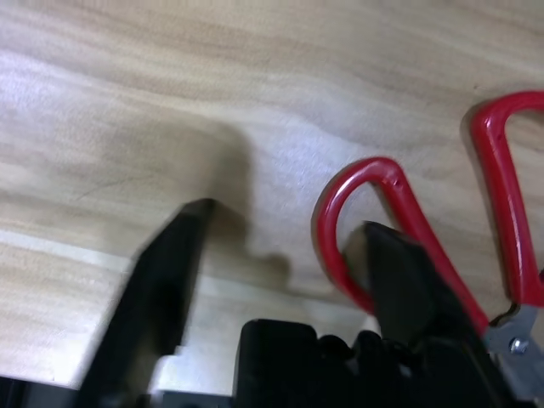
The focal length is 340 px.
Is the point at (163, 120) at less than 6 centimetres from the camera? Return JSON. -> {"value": false}
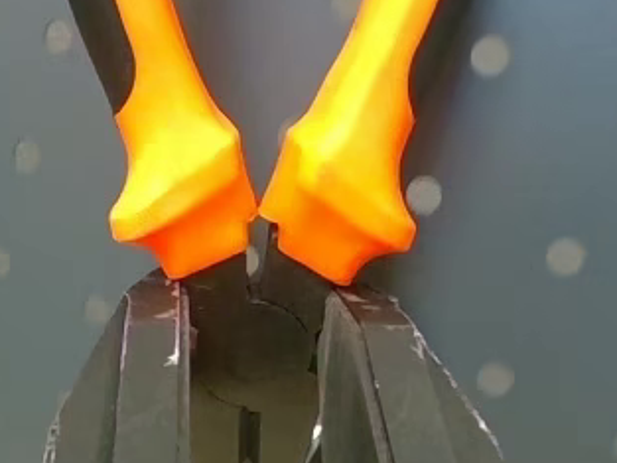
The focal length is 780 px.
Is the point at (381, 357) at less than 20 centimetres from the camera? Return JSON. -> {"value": true}
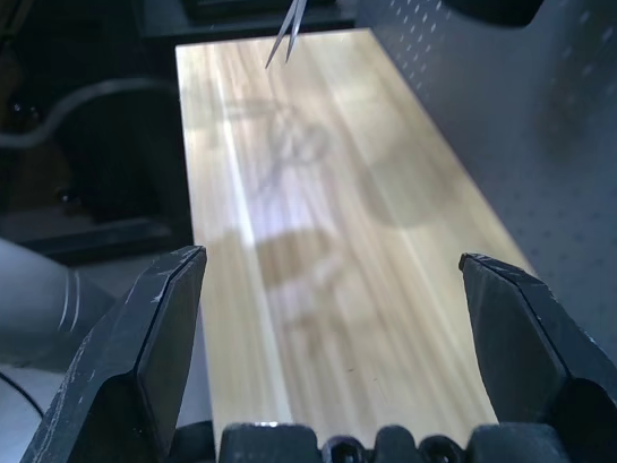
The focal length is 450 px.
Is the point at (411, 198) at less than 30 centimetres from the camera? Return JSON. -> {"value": false}
